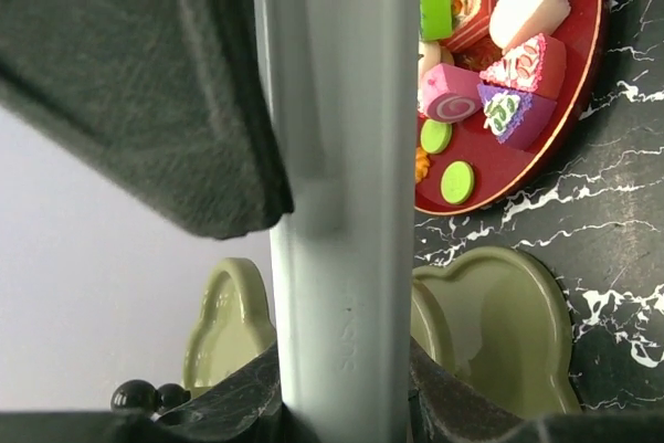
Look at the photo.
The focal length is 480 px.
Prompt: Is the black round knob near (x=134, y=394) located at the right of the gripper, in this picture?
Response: nope

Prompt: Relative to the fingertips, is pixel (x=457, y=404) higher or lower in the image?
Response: lower

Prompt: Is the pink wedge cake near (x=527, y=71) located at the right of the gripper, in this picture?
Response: yep

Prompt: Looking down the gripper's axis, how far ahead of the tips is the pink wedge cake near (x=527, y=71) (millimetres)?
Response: 297

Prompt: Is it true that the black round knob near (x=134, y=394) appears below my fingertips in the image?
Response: yep

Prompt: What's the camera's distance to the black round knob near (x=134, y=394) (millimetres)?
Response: 310

